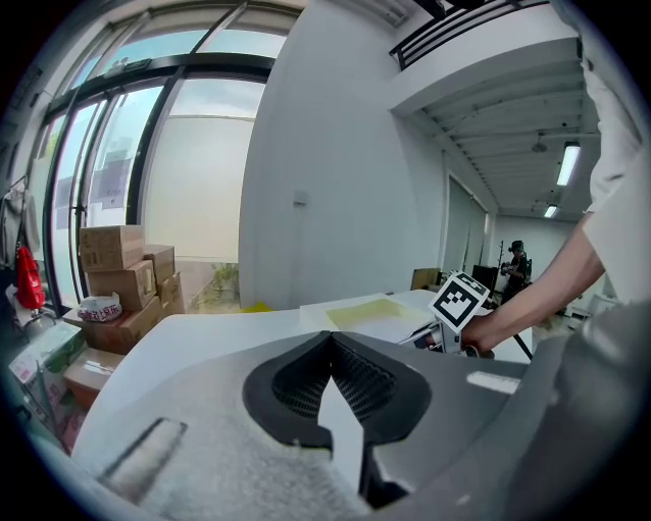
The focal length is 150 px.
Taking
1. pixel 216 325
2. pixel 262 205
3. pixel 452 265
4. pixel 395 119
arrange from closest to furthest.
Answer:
pixel 216 325
pixel 262 205
pixel 395 119
pixel 452 265

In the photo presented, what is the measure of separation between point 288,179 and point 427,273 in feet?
5.998

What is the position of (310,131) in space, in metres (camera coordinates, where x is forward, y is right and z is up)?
(0.885, -0.108, 0.910)

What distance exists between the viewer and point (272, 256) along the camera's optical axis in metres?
0.961

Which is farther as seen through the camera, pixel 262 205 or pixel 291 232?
pixel 291 232

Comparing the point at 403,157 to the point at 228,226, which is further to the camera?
the point at 403,157

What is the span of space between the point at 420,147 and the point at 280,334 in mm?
2184

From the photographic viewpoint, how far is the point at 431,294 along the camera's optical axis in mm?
713

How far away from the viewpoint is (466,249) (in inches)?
108.36

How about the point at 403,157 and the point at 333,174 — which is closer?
the point at 333,174

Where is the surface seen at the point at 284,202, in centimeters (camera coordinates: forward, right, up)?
(92.7, -26.4, 37.0)

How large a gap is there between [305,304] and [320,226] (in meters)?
0.579

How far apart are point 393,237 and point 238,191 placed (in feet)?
4.626

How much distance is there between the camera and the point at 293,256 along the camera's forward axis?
1019 millimetres

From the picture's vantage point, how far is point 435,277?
5.851 feet

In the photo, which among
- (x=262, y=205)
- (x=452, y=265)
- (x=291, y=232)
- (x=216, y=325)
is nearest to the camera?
(x=216, y=325)

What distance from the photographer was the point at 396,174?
4.153ft

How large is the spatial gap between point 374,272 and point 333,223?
605 millimetres

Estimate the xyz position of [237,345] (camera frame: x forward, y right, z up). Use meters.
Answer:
(0.305, -0.204, -0.197)

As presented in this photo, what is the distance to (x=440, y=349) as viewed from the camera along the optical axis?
209 mm

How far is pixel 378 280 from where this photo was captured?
54.69 inches

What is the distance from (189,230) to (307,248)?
37.61 inches

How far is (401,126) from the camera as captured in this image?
1.200 metres
